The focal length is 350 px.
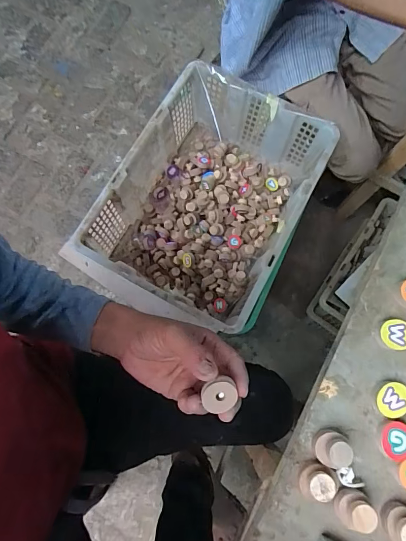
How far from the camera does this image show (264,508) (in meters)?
0.297

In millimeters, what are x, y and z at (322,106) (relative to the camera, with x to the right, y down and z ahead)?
(260, -357, 767)

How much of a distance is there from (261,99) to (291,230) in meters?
0.307

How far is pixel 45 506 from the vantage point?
0.346 m

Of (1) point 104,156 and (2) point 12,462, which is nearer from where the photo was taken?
(2) point 12,462

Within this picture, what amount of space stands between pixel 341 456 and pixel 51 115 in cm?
151.5

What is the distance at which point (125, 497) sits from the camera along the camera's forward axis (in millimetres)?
994

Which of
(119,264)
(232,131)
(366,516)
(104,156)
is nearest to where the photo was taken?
(366,516)

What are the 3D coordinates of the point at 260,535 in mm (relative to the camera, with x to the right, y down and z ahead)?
(48, 218, 290)

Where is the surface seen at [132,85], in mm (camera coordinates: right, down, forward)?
(-285, -746, 1420)

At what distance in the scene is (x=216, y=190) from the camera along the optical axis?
31.30 inches

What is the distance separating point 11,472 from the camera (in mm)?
281

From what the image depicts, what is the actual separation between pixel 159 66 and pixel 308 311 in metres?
1.155

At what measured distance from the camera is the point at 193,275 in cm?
78.3

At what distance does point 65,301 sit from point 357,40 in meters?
0.833

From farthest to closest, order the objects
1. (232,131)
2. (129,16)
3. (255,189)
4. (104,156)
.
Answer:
1. (129,16)
2. (104,156)
3. (232,131)
4. (255,189)

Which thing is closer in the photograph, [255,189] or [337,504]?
[337,504]

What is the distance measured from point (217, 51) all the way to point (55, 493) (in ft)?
4.977

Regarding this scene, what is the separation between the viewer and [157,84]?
138.4cm

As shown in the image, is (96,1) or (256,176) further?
(96,1)

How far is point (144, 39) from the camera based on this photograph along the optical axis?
150.5 centimetres

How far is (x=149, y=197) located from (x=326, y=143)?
1.378 ft

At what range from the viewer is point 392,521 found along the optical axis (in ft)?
0.921
